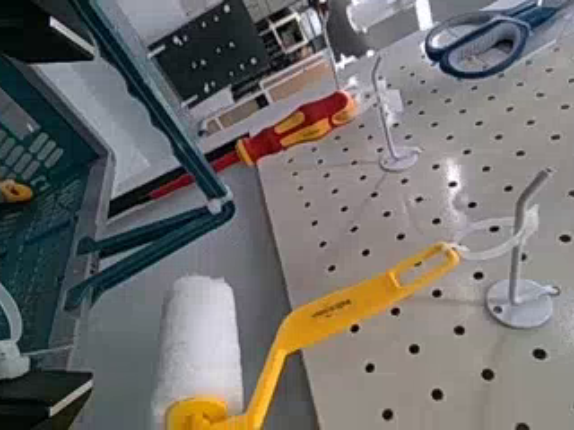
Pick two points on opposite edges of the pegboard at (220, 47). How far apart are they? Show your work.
Actual size ≈ 107.9 cm
Endpoints: (168, 76), (255, 29)
Size in the image = sqrt((255 - 168)^2 + (76 - 29)^2) = 99 px
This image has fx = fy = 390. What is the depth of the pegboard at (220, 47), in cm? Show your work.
Depth = focal length * actual size / size in the image = 390 * 107.9 / 99 = 425.1 cm
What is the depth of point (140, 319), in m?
0.402
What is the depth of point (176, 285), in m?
0.220
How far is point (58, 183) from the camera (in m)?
0.366
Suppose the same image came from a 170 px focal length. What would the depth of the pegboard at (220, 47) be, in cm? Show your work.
Depth = focal length * actual size / size in the image = 170 * 107.9 / 99 = 185.3 cm
